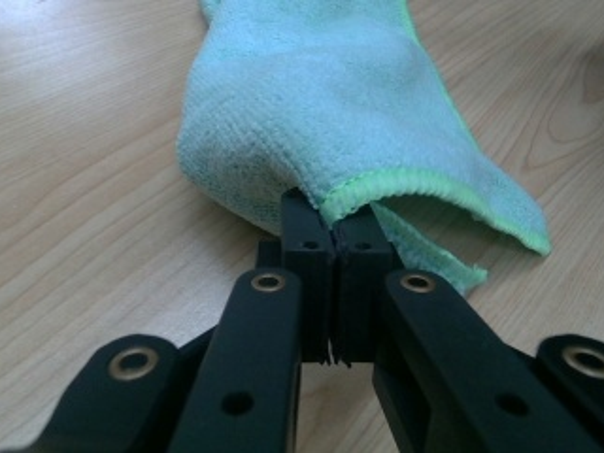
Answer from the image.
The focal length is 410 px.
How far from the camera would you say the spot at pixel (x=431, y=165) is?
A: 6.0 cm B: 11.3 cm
B: 11.3 cm

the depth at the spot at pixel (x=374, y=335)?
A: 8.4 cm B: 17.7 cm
A: 8.4 cm

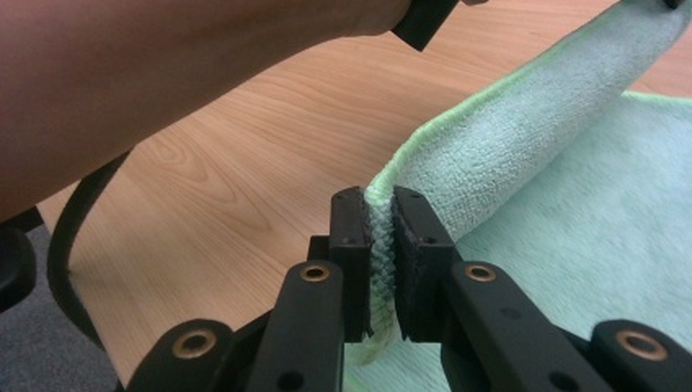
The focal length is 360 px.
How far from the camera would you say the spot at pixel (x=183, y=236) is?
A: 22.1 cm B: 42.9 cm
A: 22.1 cm

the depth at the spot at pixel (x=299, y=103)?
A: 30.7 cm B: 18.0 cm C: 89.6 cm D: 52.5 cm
A: 30.7 cm

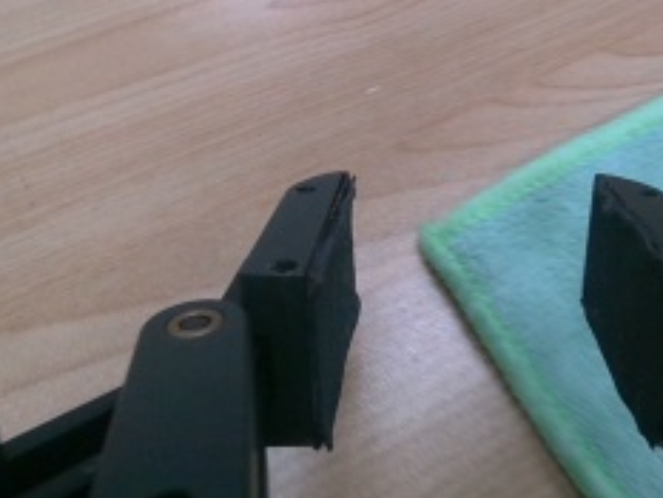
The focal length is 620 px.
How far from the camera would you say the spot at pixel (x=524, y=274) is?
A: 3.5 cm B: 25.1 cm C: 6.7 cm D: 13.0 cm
D: 13.0 cm

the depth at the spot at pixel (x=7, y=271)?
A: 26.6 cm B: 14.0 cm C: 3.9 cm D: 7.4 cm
B: 14.0 cm

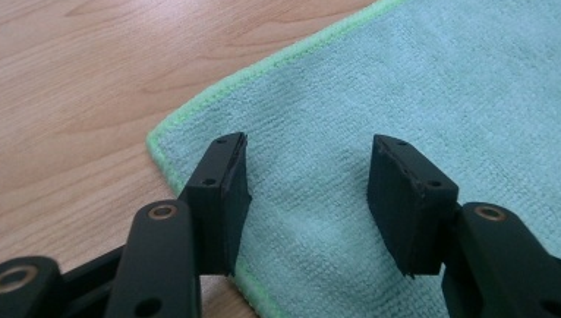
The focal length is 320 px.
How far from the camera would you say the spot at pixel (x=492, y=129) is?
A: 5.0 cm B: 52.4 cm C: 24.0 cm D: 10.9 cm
D: 10.9 cm

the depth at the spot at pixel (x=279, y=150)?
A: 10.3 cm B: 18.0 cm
A: 10.3 cm

